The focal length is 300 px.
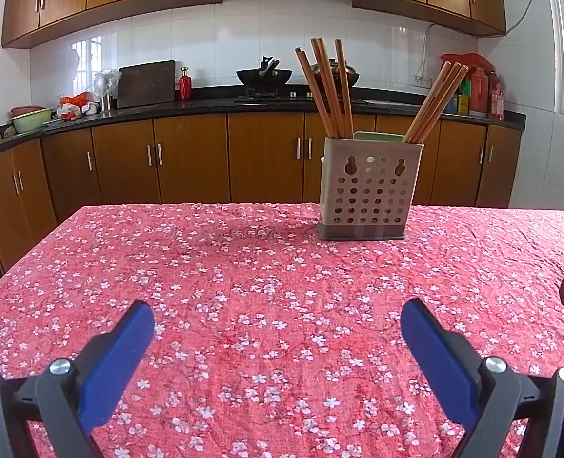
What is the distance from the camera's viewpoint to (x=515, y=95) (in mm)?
1467

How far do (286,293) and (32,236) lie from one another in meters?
1.670

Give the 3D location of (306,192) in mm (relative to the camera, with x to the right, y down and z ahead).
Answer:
(127, -192, 1567)

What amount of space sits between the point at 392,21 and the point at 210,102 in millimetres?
1419

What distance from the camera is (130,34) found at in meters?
1.547

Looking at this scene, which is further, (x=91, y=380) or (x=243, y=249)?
(x=243, y=249)

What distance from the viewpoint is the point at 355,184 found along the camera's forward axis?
37.6 centimetres

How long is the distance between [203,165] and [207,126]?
0.656 feet

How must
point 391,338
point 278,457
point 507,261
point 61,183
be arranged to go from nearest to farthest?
point 278,457
point 391,338
point 507,261
point 61,183

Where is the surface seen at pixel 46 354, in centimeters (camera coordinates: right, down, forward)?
(-21.6, 11.8, 19.5)

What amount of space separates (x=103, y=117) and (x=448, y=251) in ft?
5.451

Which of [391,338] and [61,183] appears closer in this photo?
[391,338]

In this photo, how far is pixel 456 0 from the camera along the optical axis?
1268 mm

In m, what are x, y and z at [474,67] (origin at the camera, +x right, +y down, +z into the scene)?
(1.351, -1.113, 1.540)

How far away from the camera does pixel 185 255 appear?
37.0cm

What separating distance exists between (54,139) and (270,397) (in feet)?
5.889

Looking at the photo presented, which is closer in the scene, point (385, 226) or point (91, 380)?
point (91, 380)

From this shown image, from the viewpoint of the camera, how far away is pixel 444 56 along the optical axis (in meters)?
1.729

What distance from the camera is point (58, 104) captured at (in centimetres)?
166.4

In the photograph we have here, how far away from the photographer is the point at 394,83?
6.059 feet

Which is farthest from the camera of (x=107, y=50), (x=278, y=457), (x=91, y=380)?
(x=107, y=50)

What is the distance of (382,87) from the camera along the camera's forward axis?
1.855 metres

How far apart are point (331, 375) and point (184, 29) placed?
2098 mm
